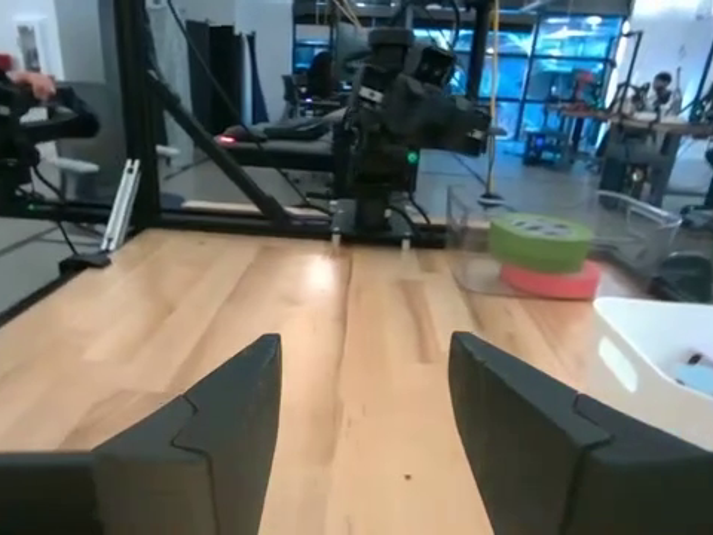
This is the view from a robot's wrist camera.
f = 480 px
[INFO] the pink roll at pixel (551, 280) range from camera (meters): 0.615
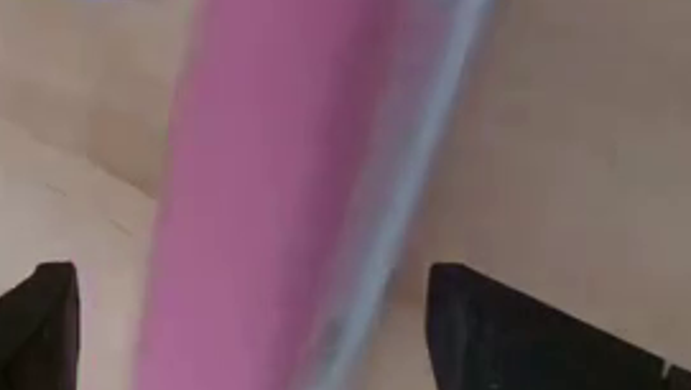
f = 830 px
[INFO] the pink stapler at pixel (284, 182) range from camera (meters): 0.128
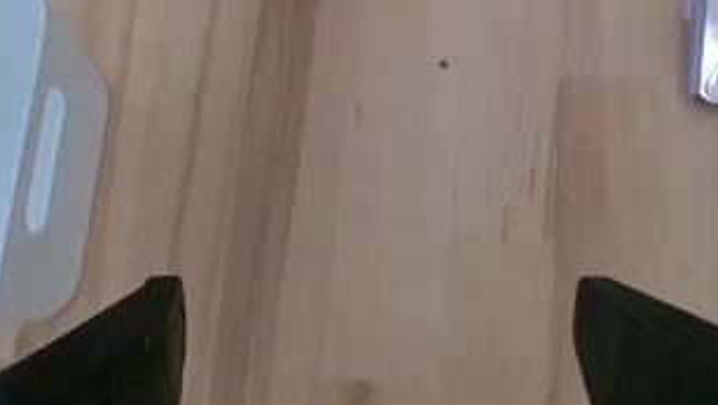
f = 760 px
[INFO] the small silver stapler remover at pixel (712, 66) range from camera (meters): 0.321
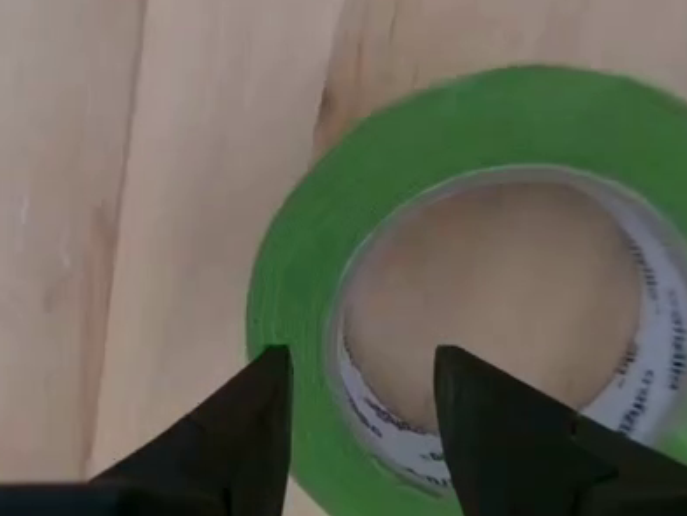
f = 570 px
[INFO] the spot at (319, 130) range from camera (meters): 0.146
